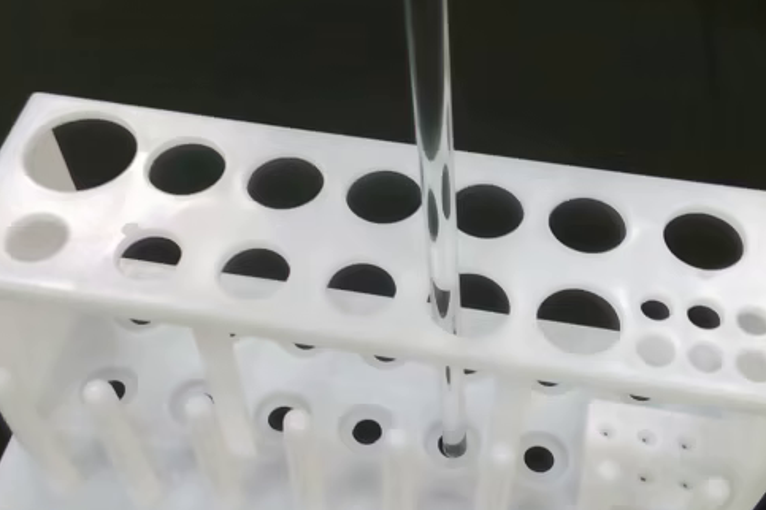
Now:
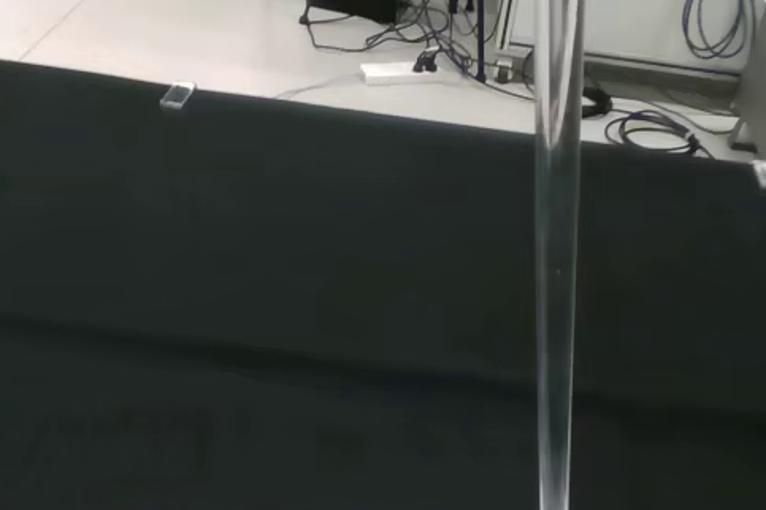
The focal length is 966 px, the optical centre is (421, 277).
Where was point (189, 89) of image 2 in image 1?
out of view
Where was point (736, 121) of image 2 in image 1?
out of view
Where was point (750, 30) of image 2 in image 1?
out of view
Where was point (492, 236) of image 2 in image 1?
out of view
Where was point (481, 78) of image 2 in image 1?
out of view
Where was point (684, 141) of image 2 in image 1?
out of view
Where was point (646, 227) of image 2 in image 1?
out of view
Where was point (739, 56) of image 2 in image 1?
out of view
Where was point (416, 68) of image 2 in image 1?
out of view
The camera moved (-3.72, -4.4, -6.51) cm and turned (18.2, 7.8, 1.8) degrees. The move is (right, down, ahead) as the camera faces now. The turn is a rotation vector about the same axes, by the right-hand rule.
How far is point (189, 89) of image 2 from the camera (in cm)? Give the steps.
Same point in image 1: out of view, so can't triangulate
Estimated depth ≈ 82.7 cm
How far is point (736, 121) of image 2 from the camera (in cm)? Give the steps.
Same point in image 1: out of view, so can't triangulate
Estimated depth ≈ 257.4 cm
